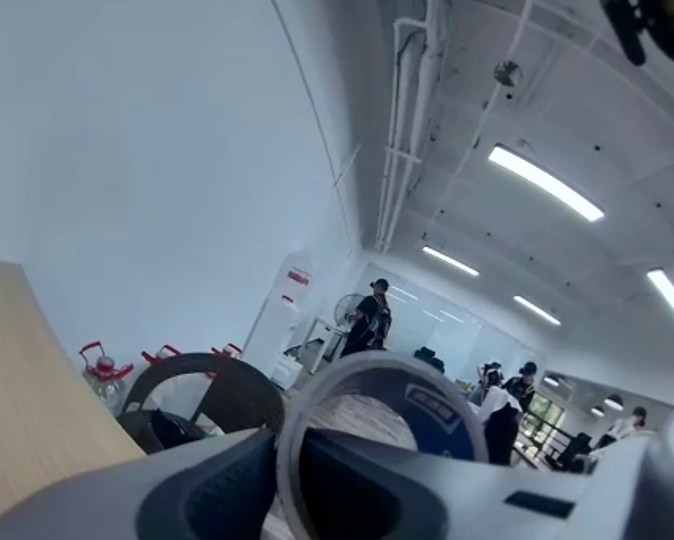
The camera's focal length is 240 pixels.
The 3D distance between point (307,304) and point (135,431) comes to 276cm.
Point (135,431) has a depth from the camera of 44cm.
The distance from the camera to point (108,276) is 59cm.
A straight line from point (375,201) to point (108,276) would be 433cm long.
